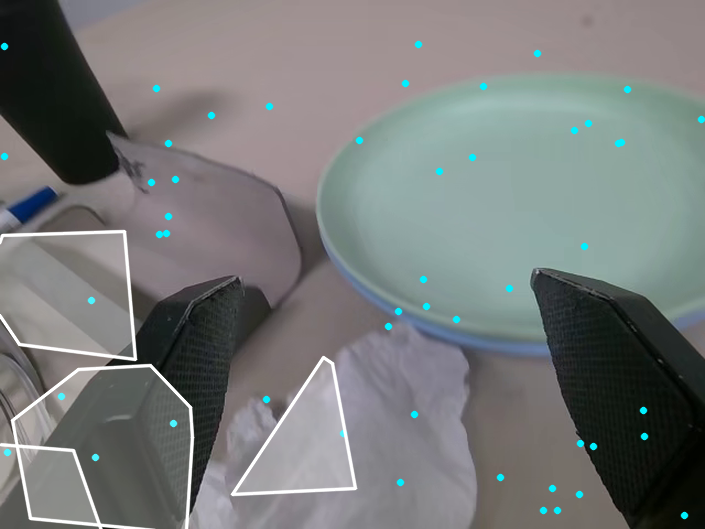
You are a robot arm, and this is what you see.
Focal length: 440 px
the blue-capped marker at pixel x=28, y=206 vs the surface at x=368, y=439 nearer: the surface at x=368, y=439
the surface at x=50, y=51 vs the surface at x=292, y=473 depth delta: 11.4 centimeters
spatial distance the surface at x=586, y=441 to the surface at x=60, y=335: 25.6 centimeters
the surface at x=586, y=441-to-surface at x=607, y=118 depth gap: 18.0 centimeters
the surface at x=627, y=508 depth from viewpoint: 6.8 centimeters
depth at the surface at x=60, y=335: 23.6 centimeters
